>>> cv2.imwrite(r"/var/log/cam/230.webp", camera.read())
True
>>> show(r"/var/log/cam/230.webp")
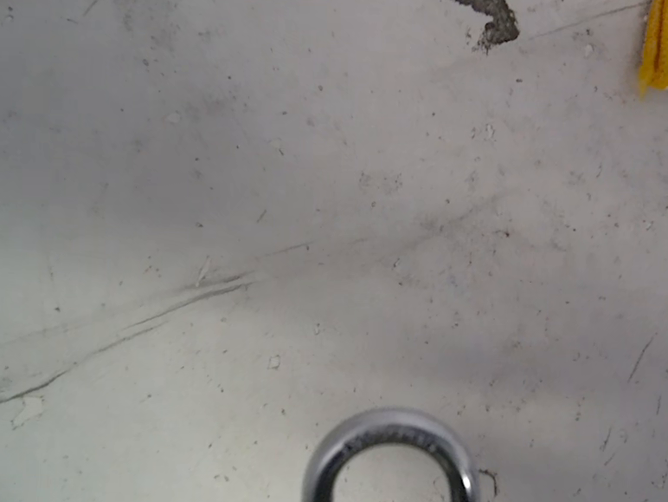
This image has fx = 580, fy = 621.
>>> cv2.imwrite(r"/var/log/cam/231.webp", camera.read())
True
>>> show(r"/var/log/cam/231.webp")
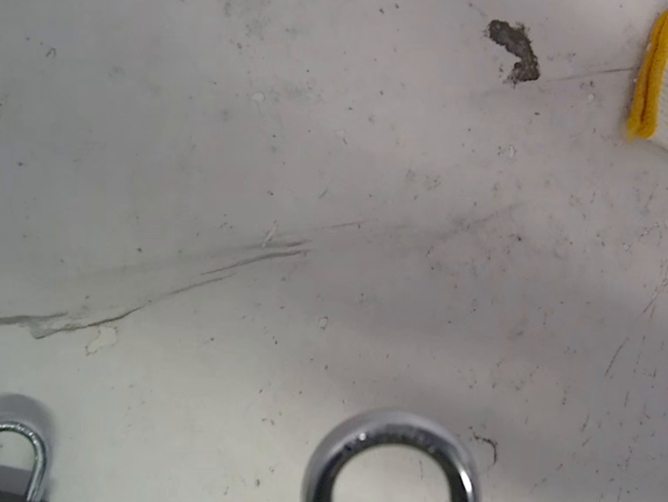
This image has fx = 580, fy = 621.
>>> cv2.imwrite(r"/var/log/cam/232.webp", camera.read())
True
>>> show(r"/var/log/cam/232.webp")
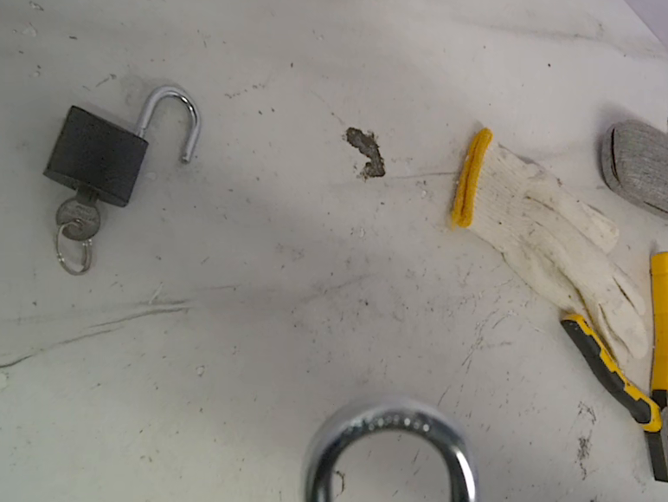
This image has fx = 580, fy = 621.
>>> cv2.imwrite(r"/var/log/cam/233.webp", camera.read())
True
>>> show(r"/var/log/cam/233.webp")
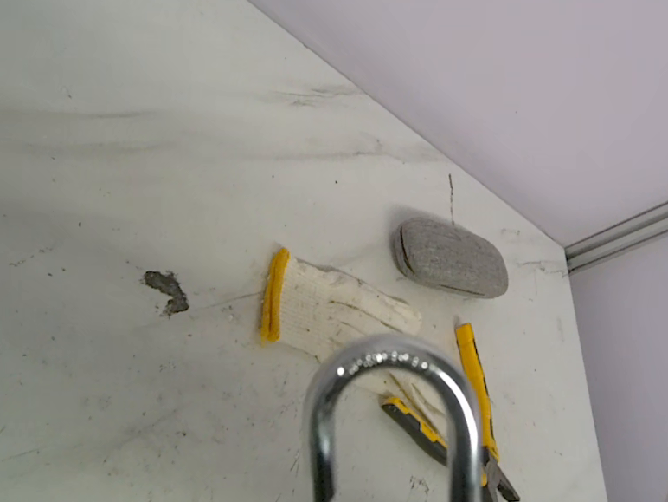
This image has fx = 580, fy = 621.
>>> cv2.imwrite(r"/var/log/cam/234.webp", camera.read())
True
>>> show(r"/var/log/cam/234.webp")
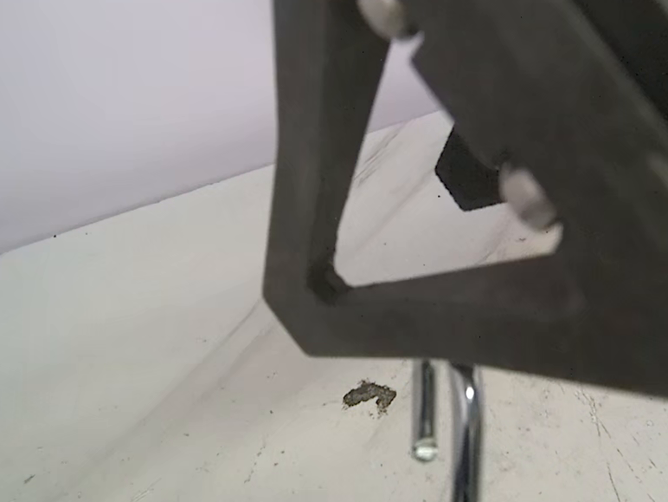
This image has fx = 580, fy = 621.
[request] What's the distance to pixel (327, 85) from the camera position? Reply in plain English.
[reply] Relative to the camera, pixel (327, 85) sits at a depth of 7.0 cm.
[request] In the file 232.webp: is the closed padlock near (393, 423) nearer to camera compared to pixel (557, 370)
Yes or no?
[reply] Yes.
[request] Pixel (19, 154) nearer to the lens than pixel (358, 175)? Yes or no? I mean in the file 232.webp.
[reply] Yes.
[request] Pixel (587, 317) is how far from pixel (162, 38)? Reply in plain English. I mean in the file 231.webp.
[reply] The distance separating pixel (162, 38) and pixel (587, 317) is roughly 21.0 cm.
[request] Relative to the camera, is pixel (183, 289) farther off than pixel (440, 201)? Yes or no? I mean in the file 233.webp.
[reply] No.
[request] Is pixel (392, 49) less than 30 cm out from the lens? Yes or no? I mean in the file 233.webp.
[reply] No.
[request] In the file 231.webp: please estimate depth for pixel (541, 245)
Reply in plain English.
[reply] Looking through the camera, pixel (541, 245) is about 25.7 cm away.
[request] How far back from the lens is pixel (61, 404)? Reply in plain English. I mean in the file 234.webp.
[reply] Pixel (61, 404) has a depth from the camera of 38.5 cm.
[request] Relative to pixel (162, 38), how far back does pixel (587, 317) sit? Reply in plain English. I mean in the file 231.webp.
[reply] Pixel (587, 317) is farther from the camera than pixel (162, 38) by 4.2 cm.
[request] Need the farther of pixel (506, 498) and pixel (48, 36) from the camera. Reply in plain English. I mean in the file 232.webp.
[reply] Of pixel (506, 498) and pixel (48, 36), the one sitting further away is pixel (506, 498).
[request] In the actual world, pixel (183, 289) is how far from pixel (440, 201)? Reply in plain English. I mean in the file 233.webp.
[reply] A straight line from pixel (183, 289) to pixel (440, 201) would be 33.7 cm long.
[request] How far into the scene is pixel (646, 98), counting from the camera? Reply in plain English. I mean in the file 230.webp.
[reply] Relative to the camera, pixel (646, 98) sits at a depth of 22.6 cm.
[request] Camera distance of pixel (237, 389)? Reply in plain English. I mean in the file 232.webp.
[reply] The z-distance from the camera to pixel (237, 389) is 27.6 cm.
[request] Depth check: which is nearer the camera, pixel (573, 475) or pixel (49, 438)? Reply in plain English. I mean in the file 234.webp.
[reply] In the comparison between pixel (573, 475) and pixel (49, 438), the closer to the camera is pixel (573, 475).
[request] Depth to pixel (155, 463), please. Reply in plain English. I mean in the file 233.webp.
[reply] The camera sees pixel (155, 463) at a depth of 32.7 cm.
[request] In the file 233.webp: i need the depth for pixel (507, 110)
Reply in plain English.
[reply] The z-distance from the camera to pixel (507, 110) is 64.6 cm.
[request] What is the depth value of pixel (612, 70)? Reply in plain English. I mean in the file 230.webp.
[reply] The depth of pixel (612, 70) is 22.5 cm.
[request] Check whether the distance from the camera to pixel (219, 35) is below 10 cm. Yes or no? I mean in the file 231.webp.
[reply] No.
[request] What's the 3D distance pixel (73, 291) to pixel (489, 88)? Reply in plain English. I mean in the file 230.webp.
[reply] The straight-line distance between pixel (73, 291) and pixel (489, 88) is 15.9 cm.
